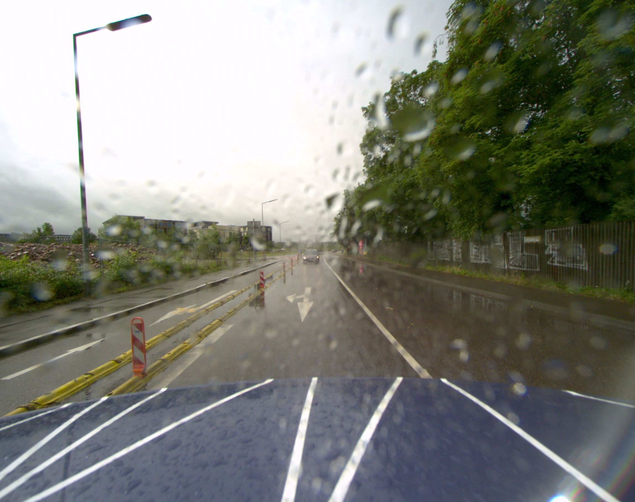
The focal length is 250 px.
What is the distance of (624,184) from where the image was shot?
8.50m

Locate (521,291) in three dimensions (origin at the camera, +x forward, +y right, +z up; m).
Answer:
(8.53, 6.89, -1.37)

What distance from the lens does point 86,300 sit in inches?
313

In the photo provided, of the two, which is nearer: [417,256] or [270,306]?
[270,306]

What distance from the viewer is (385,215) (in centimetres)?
1632

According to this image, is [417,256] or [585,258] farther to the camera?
[417,256]

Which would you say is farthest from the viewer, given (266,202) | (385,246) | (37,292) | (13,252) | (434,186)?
(266,202)

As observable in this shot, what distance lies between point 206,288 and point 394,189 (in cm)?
1182

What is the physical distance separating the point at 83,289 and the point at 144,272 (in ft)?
12.1

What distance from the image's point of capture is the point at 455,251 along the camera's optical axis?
1416cm

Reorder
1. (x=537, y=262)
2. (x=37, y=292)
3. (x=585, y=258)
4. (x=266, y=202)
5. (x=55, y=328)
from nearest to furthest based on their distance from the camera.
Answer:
(x=55, y=328) < (x=37, y=292) < (x=585, y=258) < (x=537, y=262) < (x=266, y=202)

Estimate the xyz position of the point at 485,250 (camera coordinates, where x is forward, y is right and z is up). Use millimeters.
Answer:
(11709, 7775, 22)

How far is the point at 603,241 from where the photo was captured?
715cm

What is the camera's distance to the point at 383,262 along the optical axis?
82.7 feet

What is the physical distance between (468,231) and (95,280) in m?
15.3

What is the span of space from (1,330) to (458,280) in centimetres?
1472

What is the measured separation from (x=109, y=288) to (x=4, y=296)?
10.6 ft

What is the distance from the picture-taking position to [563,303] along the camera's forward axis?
7.99m

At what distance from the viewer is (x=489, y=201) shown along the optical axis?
35.9 ft

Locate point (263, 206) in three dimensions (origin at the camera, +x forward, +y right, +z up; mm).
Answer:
(36501, -7887, 6484)

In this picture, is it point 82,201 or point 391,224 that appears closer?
point 82,201

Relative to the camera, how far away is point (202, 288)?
11.4 meters

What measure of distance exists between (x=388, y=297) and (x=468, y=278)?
5609 millimetres
